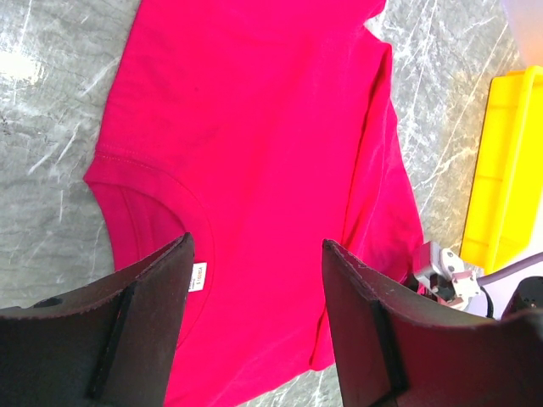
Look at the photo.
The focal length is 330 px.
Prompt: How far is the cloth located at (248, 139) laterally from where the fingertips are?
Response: Left by 0.6 inches.

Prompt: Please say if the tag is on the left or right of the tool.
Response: Left.

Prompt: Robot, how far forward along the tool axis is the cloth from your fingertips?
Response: Approximately 5.4 inches.

